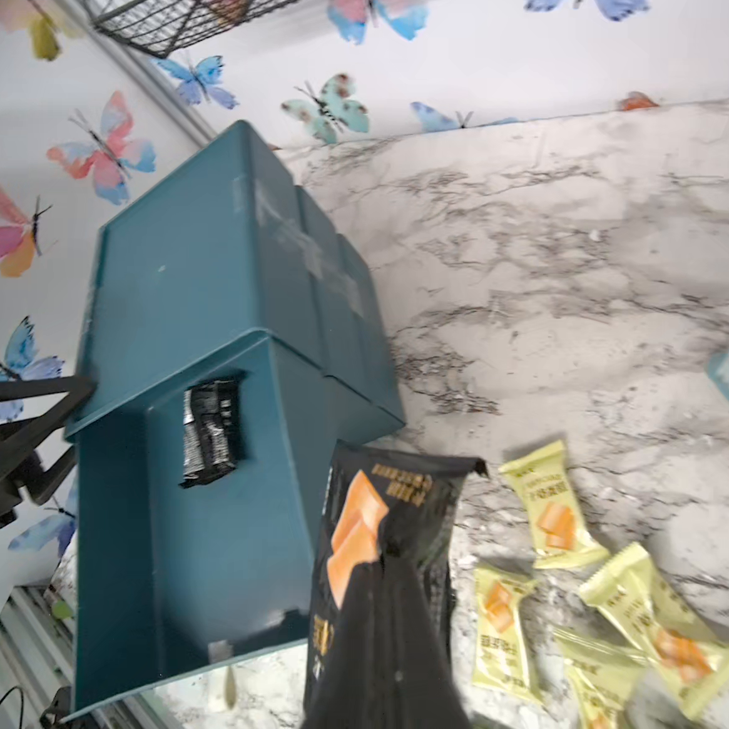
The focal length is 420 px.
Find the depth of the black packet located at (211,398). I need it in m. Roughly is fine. Its depth is about 0.32 m.
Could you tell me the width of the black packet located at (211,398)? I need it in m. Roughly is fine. It measures about 0.04 m.
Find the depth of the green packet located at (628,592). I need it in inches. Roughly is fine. Estimated at 11 in.
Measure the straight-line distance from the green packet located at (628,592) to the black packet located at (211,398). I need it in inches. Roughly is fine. About 13 in apart.
